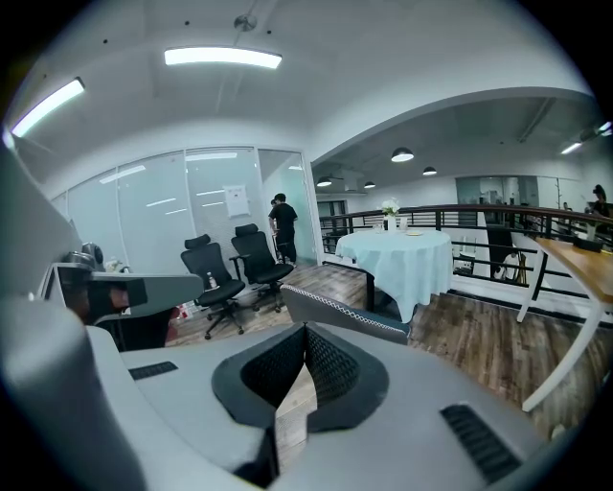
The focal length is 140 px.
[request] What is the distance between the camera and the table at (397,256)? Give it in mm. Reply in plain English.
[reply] Looking through the camera, the table at (397,256) is about 785 mm away.
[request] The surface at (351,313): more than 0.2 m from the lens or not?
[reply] yes
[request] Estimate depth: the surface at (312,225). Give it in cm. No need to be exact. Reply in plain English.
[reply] The surface at (312,225) is at a depth of 273 cm.
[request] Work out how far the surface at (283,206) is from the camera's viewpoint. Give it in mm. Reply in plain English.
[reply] The surface at (283,206) appears at a camera distance of 2765 mm.
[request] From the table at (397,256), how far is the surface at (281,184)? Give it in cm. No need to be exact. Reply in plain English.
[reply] Taking depth into account, the table at (397,256) and the surface at (281,184) are 242 cm apart.
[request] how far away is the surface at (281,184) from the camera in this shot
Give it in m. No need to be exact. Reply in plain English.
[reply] The range from the camera to the surface at (281,184) is 2.56 m.
